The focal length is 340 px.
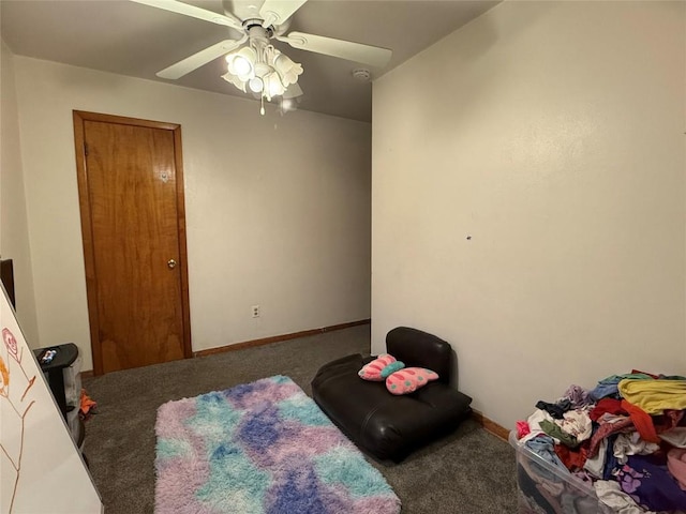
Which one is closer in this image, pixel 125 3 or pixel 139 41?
pixel 125 3

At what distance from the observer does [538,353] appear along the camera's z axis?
1.87 m

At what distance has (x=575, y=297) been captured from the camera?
1.70 meters

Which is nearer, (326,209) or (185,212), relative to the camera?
(185,212)

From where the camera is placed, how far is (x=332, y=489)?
1.64 metres

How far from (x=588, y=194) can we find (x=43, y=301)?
12.4 ft

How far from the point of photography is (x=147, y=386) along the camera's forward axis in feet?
9.04

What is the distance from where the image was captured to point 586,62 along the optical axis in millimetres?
1594

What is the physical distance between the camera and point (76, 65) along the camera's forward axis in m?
2.67

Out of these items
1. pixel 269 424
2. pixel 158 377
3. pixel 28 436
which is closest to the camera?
pixel 28 436

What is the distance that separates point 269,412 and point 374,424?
81 centimetres

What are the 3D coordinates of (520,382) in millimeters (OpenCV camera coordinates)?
(1023, 726, 1971)

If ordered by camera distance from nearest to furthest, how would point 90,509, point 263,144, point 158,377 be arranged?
point 90,509, point 158,377, point 263,144

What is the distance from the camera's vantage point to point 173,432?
2105 millimetres

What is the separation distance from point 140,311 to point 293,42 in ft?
8.51

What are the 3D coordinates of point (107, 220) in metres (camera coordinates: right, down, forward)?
(-1.99, -0.31, 2.88)

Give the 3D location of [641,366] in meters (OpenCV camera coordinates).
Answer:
(1.30, 0.48, 1.48)

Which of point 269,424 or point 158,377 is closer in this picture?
point 269,424

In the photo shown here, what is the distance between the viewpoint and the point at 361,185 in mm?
4230

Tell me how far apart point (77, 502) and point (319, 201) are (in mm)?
3141

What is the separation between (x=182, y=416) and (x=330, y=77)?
281 cm

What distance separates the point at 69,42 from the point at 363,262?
10.9 ft

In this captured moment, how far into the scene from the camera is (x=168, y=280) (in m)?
3.16
